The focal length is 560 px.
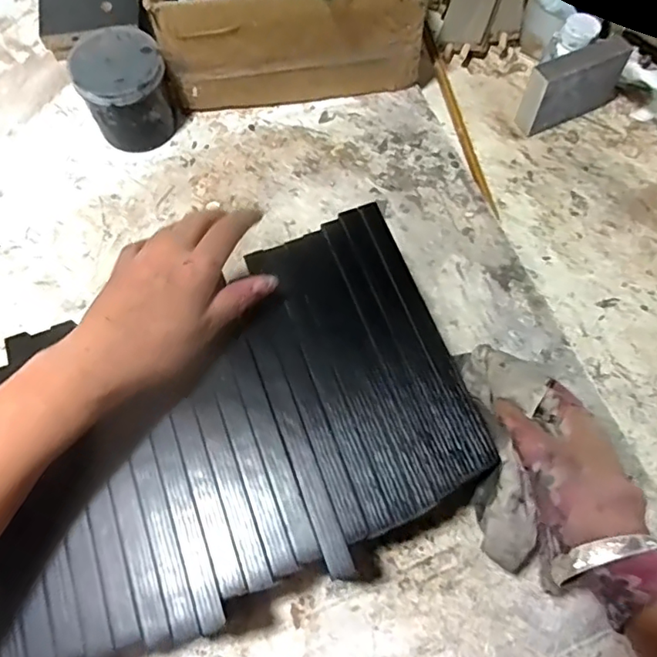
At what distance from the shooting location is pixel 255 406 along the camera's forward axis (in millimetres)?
361

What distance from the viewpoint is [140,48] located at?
1.665ft

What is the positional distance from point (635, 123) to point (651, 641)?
51.8 cm

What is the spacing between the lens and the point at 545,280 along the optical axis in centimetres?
52.7

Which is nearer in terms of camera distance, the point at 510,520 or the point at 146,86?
the point at 510,520

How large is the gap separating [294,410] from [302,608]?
0.493 feet

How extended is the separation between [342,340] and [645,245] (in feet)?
1.153

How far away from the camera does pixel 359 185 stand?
549 mm

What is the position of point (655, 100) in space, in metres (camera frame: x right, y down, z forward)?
(0.347, -0.241, 0.593)

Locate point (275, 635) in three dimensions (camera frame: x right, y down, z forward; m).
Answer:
(-0.037, 0.214, 0.391)

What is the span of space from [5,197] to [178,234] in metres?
0.290

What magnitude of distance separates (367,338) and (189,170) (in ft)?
0.957

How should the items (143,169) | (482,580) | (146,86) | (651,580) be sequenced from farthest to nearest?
1. (143,169)
2. (146,86)
3. (482,580)
4. (651,580)

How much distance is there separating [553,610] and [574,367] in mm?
189

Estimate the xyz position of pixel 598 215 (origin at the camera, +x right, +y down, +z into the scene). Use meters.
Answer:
(0.268, -0.112, 0.556)

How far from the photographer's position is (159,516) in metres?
0.334

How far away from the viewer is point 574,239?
54.4 cm

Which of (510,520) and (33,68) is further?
(33,68)

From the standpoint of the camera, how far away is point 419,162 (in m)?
0.561

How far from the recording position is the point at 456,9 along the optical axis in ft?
2.088

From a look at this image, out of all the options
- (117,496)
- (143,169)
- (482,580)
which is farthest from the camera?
(143,169)

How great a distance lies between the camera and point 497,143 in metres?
0.594

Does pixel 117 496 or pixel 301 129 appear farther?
pixel 301 129
